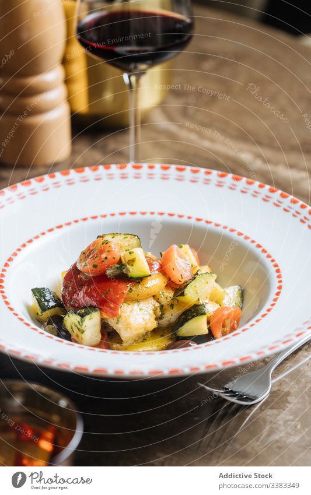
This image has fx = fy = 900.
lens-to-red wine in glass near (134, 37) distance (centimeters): 77.5
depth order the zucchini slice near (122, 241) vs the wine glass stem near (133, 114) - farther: wine glass stem
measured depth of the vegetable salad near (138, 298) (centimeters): 61.0
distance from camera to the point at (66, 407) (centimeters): 55.4
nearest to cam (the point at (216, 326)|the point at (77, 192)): point at (216, 326)
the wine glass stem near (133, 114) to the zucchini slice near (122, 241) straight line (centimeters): 24.2
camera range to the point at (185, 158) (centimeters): 91.0
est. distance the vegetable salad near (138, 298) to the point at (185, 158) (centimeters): 32.7
